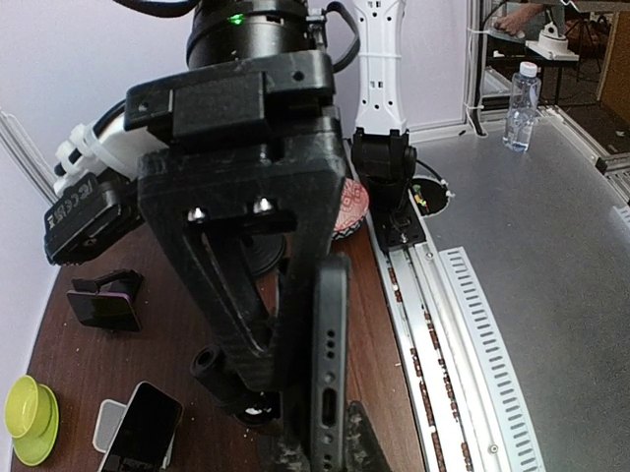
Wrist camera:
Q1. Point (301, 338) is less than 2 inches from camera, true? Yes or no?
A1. no

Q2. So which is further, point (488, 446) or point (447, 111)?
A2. point (447, 111)

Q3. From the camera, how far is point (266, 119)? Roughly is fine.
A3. around 3 inches

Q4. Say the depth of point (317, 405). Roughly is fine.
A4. around 3 inches

